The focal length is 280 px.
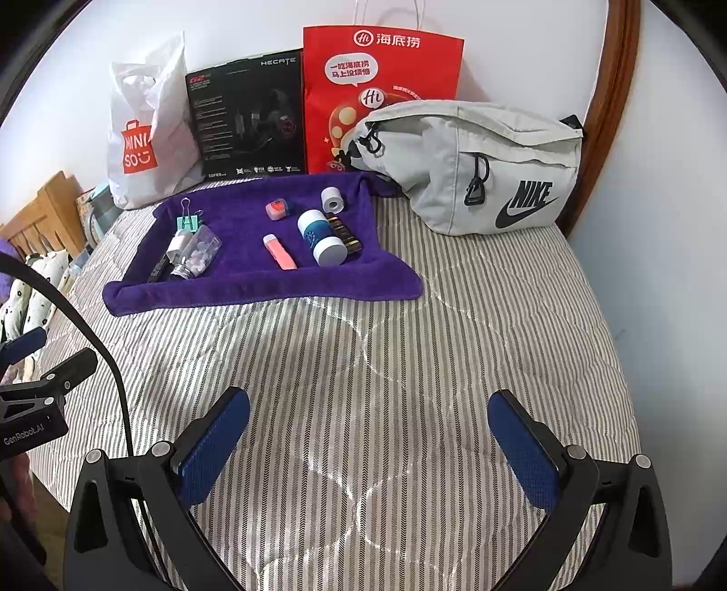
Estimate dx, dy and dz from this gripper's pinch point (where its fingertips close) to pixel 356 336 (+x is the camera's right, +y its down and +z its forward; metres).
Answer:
(-0.013, -0.011, 0.142)

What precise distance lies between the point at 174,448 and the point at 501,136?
420 millimetres

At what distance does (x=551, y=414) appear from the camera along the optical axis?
0.225 meters

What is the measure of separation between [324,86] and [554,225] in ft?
1.505

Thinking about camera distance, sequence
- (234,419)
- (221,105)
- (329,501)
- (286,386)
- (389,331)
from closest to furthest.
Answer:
(234,419), (329,501), (286,386), (389,331), (221,105)

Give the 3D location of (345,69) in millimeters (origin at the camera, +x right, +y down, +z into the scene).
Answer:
(-34, -335, 282)

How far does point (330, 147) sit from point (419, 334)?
1.058 ft

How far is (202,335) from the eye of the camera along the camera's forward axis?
0.260 m

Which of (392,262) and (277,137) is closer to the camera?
(392,262)

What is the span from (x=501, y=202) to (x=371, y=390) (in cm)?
28.3

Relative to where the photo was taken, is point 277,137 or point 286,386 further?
point 277,137

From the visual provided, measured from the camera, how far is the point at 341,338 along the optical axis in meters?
0.269

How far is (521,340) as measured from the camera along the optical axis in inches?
10.87

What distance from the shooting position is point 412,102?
0.859 feet

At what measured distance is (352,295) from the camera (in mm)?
288

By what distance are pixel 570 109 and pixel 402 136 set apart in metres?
0.430

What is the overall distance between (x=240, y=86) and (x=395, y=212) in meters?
0.334

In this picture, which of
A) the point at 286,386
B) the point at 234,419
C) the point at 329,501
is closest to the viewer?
the point at 234,419

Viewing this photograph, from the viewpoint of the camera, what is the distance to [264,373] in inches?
9.50

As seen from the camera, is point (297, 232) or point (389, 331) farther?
point (297, 232)

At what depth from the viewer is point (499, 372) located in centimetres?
25.4

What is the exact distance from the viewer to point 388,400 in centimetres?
23.4

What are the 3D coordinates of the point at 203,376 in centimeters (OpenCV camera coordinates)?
(-16.1, 6.5, 23.3)

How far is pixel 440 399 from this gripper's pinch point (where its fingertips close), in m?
0.132

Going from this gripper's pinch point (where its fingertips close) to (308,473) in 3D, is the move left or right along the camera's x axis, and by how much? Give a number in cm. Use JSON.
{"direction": "left", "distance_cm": 4.9}

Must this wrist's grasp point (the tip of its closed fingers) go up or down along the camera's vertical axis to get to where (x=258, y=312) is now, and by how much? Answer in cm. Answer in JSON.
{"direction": "up", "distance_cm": 3.4}

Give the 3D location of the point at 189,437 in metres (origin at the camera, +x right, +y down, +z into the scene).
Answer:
(-0.056, 0.040, 0.067)
